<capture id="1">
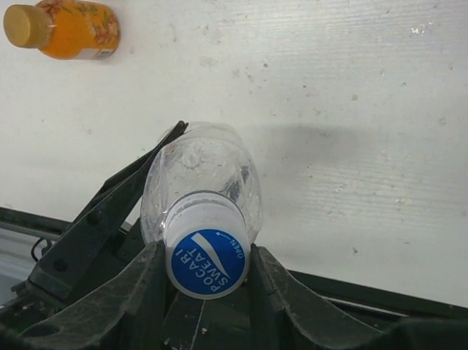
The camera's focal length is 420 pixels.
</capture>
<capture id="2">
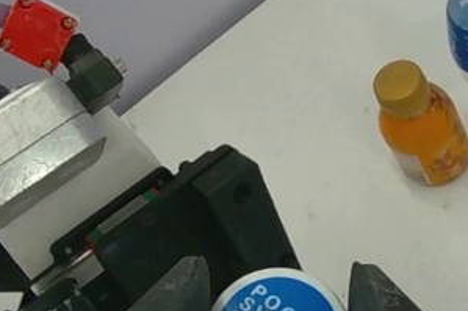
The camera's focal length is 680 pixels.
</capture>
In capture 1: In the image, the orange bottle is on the left.
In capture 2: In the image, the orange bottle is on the right.
